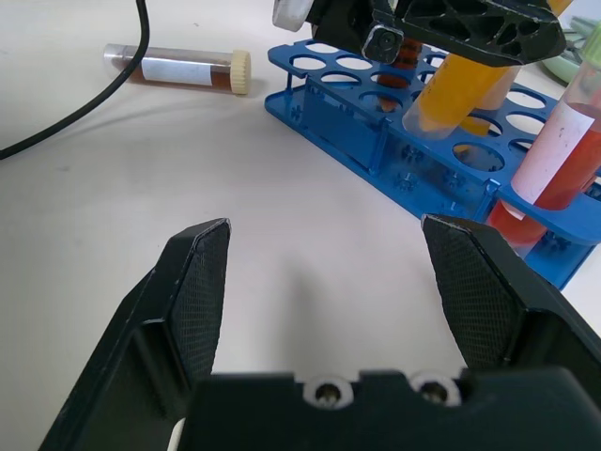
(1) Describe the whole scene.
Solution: A black two-fingered gripper is open over a white surface, seen from its own camera. At the upper right, a blue rack holds tubes with orange and red contents, and another black gripper reaches in above it. A tube with a tan cap lies on its side at the upper left, near a black cable.
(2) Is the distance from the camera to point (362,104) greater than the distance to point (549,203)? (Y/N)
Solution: Y
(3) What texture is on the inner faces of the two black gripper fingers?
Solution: A fine grid-like texture
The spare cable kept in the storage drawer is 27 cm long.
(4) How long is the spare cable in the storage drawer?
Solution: 27 cm
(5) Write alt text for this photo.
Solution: An open black gripper faces a white tabletop with a blue rack of colorful tubes and one tube lying on its side.
